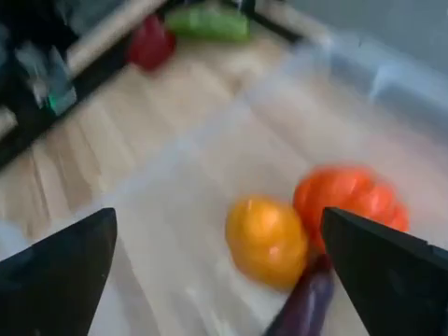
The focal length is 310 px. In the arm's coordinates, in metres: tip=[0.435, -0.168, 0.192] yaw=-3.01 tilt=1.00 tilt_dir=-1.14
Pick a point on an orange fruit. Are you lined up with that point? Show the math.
Orange fruit: at (267, 242)
Spot straight below the gripper: (299, 298)
Error right in the image ≈ -0.010 m
Error up in the image ≈ 0.032 m
Image right, in the arm's axes = (cos(yaw), sin(yaw)) = (cos(-3.01), sin(-3.01)) = (-0.991, -0.131)
Image up, in the arm's axes = (-sin(yaw), cos(yaw)) = (0.131, -0.991)
Move = error right * image right + error up * image up = -0.010 * (-0.991, -0.131) + 0.032 * (0.131, -0.991) = (0.014, -0.030) m
Goal = tip + move = (0.435, -0.168) + (0.014, -0.030) = (0.449, -0.198) m
Distance to move = sqrt(0.014^2 + (-0.030)^2) = 0.033 m
Lined up (within 0.02 m)? 0.033 >= 0.02, so no
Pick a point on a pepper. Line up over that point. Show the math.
Pepper: at (349, 200)
Spot straight below the gripper: (299, 298)
Error right in the image ≈ 0.050 m
Error up in the image ≈ 0.053 m
Image right, in the arm's axes = (cos(yaw), sin(yaw)) = (cos(-3.01), sin(-3.01)) = (-0.991, -0.131)
Image up, in the arm's axes = (-sin(yaw), cos(yaw)) = (0.131, -0.991)
Move = error right * image right + error up * image up = 0.050 * (-0.991, -0.131) + 0.053 * (0.131, -0.991) = (-0.043, -0.059) m
Goal = tip + move = (0.435, -0.168) + (-0.043, -0.059) = (0.392, -0.227) m
Distance to move = sqrt((-0.043)^2 + (-0.059)^2) = 0.073 m
Lined up before the move (within 0.02 m)? 0.073 >= 0.02, so no
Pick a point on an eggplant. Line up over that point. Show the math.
Eggplant: at (307, 299)
Spot straight below the gripper: (299, 298)
Error right in the image ≈ 0.007 m
Error up in the image ≈ -0.001 m
Image right, in the arm's axes = (cos(yaw), sin(yaw)) = (cos(-3.01), sin(-3.01)) = (-0.991, -0.131)
Image up, in the arm's axes = (-sin(yaw), cos(yaw)) = (0.131, -0.991)
Move = error right * image right + error up * image up = 0.007 * (-0.991, -0.131) + (-0.001) * (0.131, -0.991) = (-0.007, 0.000) m
Goal = tip + move = (0.435, -0.168) + (-0.007, 0.000) = (0.428, -0.168) m
Distance to move = sqrt((-0.007)^2 + 0.000^2) = 0.007 m
Lined up before the move (within 0.02 m)? 0.007 < 0.02, so yes
